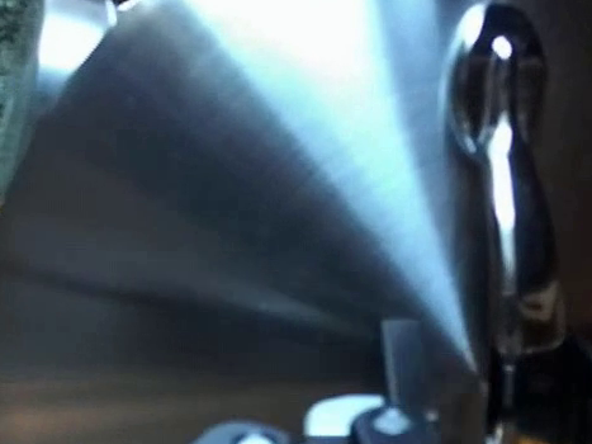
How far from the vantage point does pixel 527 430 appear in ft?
0.519

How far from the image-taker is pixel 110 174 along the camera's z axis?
15.8 cm

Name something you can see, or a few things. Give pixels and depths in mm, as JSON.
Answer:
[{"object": "curved metal handle", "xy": [503, 80], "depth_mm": 162}]

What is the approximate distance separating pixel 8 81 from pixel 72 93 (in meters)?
0.340

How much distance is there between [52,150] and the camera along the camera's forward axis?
0.156 meters

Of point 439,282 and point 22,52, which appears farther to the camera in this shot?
point 22,52

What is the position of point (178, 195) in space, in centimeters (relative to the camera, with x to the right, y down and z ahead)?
(-2.0, -0.4, 16.0)

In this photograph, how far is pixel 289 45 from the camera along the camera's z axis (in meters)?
0.162

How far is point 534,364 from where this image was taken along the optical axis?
0.158m

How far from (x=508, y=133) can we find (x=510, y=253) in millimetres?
21

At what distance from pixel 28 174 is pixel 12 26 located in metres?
0.341

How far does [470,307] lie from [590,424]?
29 millimetres

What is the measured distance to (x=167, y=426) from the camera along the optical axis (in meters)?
0.163

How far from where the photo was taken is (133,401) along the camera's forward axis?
16.3 centimetres

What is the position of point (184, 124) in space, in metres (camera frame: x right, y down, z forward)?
(-0.019, -0.016, 0.159)

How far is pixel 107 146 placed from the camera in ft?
0.516

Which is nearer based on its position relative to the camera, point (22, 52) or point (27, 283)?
point (27, 283)
